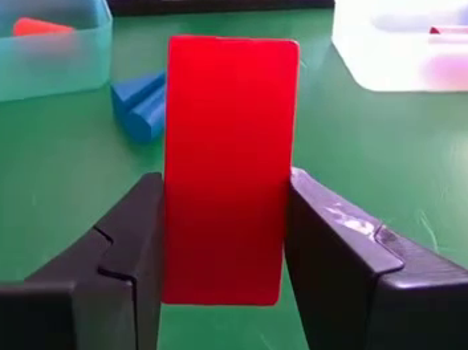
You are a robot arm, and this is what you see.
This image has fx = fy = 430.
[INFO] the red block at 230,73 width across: 1 inch
